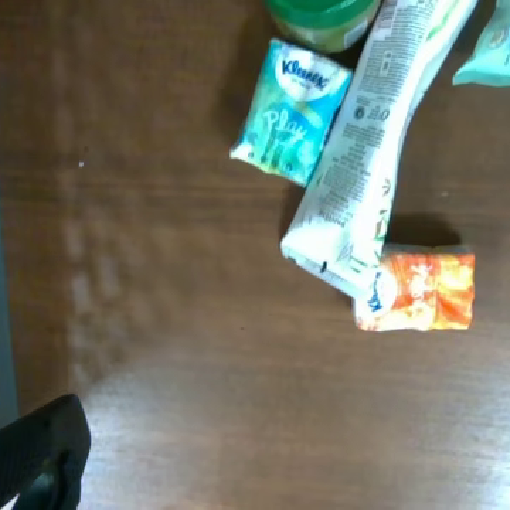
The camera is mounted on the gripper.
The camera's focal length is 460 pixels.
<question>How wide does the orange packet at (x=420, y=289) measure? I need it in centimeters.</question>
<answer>Around 6.0 cm, I'd say.</answer>
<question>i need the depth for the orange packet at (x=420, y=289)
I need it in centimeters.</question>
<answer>Looks like 29.0 cm.</answer>
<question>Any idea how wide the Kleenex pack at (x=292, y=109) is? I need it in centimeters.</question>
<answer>Around 4.7 cm, I'd say.</answer>
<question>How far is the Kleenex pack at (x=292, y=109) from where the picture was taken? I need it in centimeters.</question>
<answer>26.7 cm.</answer>
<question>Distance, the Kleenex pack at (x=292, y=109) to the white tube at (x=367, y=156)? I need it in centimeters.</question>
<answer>About 5.3 cm apart.</answer>
